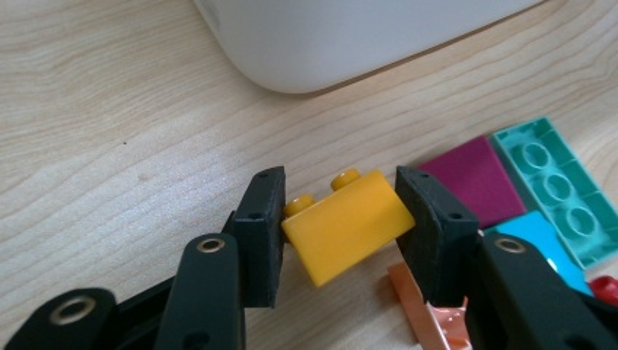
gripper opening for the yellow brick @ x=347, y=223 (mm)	19
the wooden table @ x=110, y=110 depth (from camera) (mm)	138
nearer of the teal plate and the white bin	white bin
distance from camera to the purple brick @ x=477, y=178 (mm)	116
